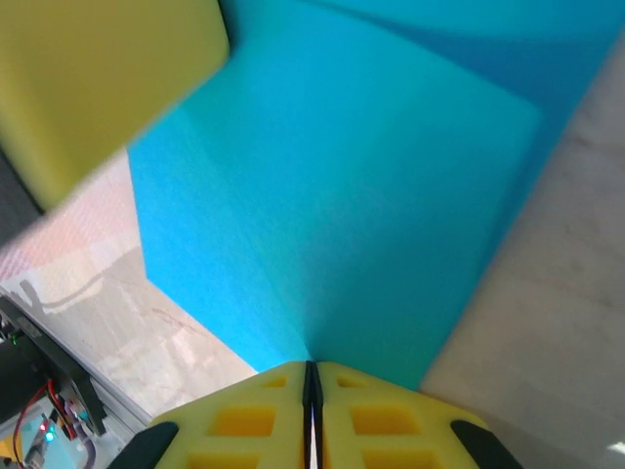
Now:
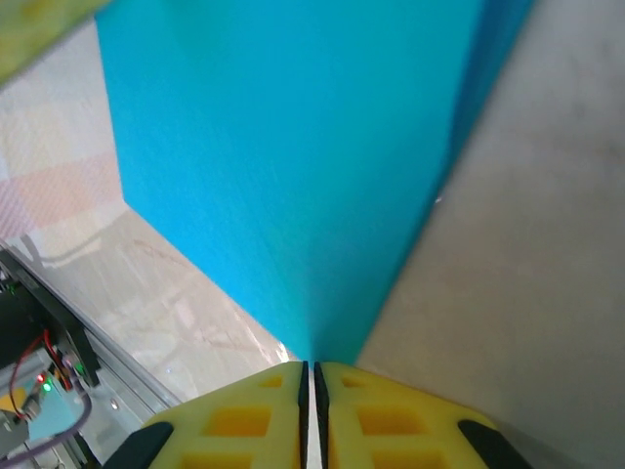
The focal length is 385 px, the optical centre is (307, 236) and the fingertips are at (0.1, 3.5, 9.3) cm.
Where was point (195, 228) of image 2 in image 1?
[212, 290]
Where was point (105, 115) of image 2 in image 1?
[129, 197]
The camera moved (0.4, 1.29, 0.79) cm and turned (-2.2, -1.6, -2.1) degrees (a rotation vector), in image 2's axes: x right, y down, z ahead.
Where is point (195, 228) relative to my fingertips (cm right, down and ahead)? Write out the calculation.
Match in image 1: (212, 290)
Lens distortion: small
With the camera's turn undone = (212, 290) rotated by (2.2, 1.6, 2.1) degrees = (222, 271)
Parallax in y = 271 - 228 = 43 px
Pixels from centre = 271 - 236 = 35 px
Depth = (focal length × move down - pixels from centre × move ahead) / parallax = (385 × 1.29 - 35 × 0.79) / 43 = (496.65 - 27.65) / 43 = 469 / 43 = 10.9 cm
Right of the camera = (x - centre x) × depth / focal length = (195 - 307) × 10.9 / 385 = -3.2 cm
Down from the camera = (y - centre y) × depth / focal length = (228 - 236) × 10.9 / 385 = -0.2 cm
Offset = (right, down, depth) - fingertips = (-3.2, -0.2, 10.9) - (0.1, 3.5, 9.3) = (-3.3, -3.7, 1.6) cm
Between the fingers? no
